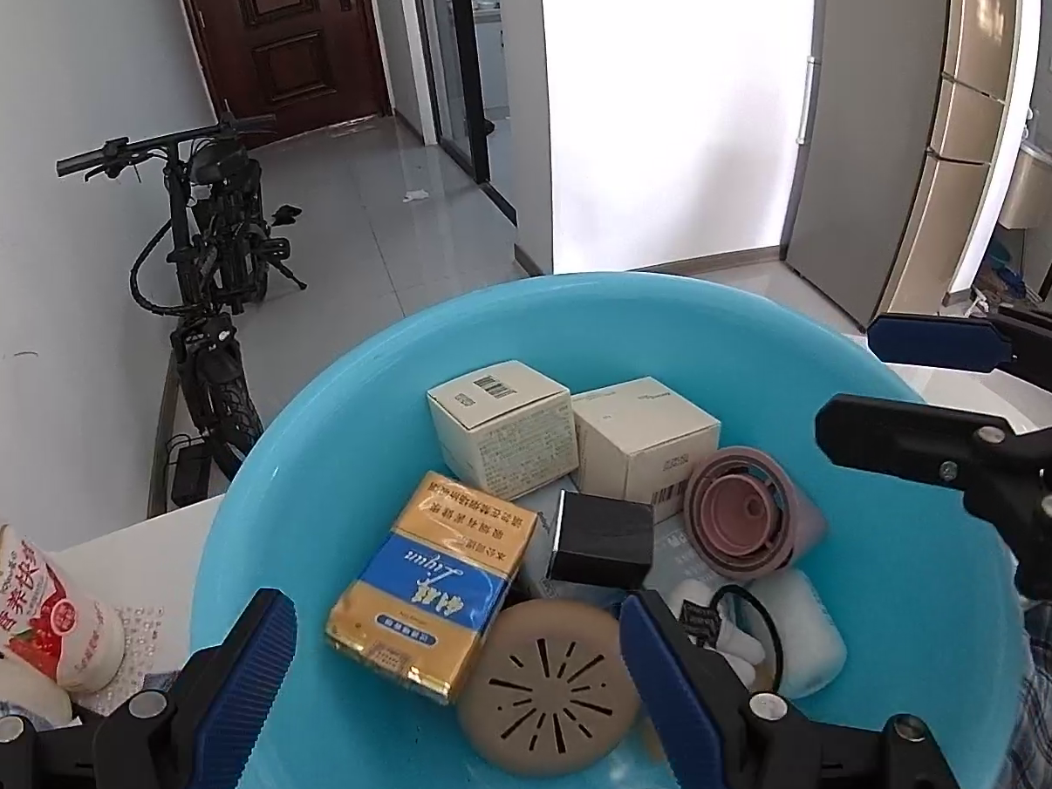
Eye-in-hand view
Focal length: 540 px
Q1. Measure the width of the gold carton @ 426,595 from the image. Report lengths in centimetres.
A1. 5.3

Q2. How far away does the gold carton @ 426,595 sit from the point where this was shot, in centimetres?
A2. 19.9

